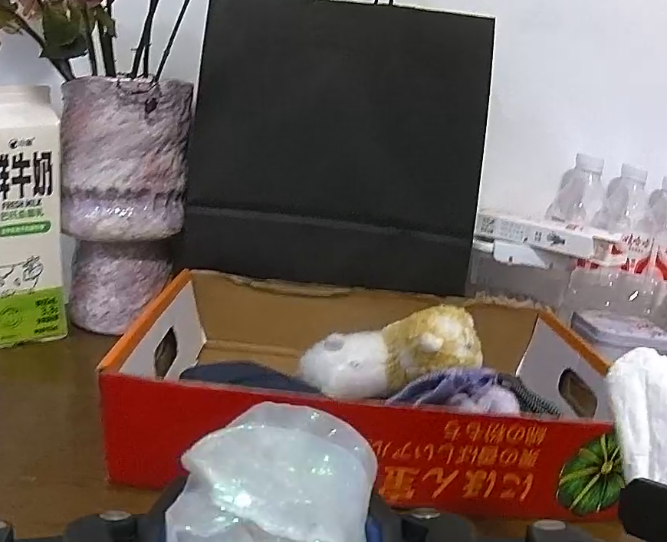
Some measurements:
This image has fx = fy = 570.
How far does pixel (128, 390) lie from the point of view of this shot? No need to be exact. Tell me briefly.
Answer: In this image, the depth of pixel (128, 390) is roughly 0.27 m.
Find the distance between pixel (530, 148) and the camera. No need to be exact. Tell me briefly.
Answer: The estimated depth of pixel (530, 148) from the camera is 0.59 m.
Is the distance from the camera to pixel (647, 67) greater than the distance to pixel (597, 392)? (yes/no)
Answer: Yes.
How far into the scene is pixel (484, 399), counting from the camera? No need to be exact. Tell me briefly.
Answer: Pixel (484, 399) sits 0.33 m from the camera.
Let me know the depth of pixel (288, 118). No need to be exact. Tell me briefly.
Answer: Looking through the camera, pixel (288, 118) is about 0.47 m away.
